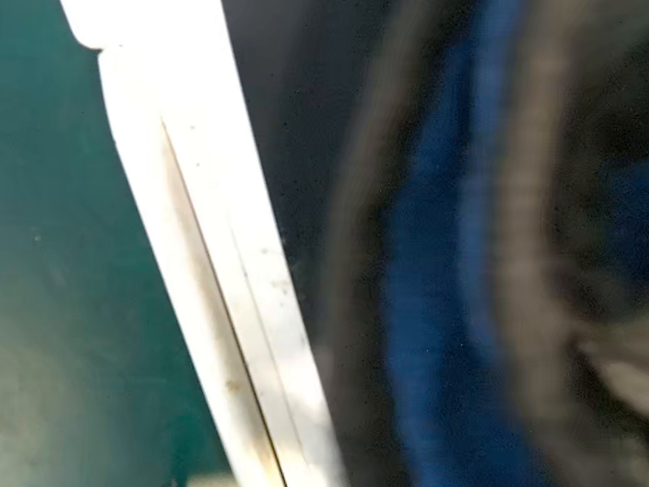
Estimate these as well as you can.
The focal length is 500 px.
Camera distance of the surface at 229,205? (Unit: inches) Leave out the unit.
3

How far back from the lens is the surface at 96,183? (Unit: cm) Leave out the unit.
8

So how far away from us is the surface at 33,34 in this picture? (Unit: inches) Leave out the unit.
3

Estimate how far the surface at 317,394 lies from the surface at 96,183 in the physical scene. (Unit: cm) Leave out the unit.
5

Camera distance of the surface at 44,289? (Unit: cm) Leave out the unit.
8

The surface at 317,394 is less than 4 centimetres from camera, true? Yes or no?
no

